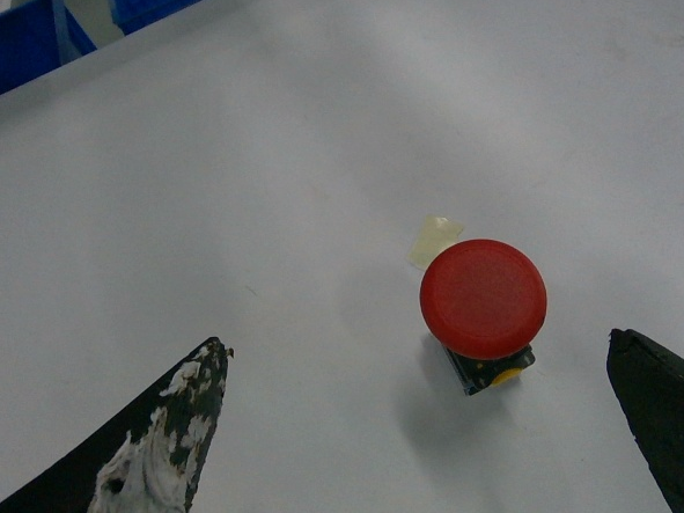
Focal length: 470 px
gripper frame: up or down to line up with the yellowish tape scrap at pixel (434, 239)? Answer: Down
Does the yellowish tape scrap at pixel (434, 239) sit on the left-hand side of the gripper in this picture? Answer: No
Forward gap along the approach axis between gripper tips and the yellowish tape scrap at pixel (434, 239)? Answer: Roughly 5.0 in
